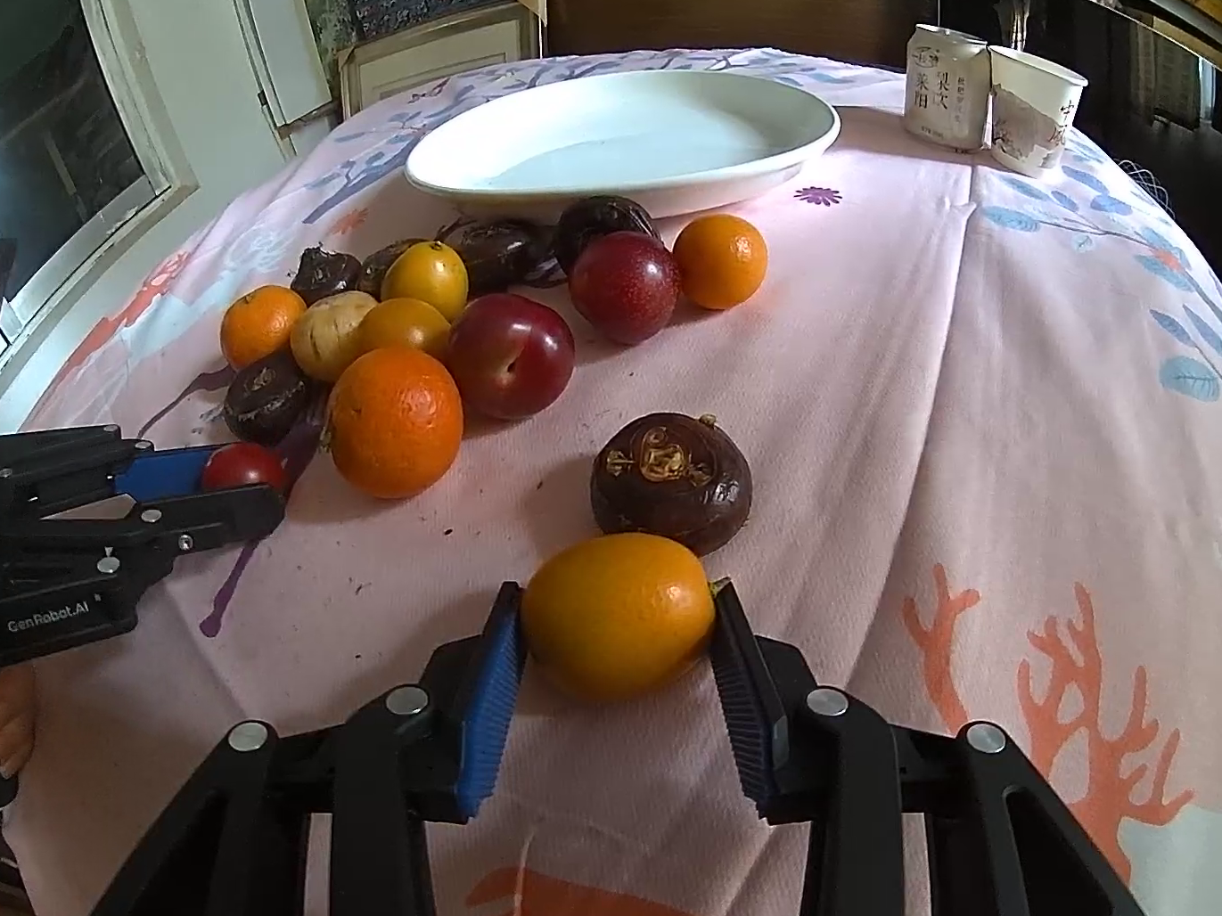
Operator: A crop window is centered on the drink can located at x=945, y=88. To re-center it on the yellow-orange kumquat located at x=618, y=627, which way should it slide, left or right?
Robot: left
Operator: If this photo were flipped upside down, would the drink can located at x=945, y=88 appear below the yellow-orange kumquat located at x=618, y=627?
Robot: yes
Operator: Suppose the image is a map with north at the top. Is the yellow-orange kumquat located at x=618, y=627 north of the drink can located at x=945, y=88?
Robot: no
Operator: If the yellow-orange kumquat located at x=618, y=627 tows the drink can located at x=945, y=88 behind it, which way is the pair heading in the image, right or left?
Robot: left
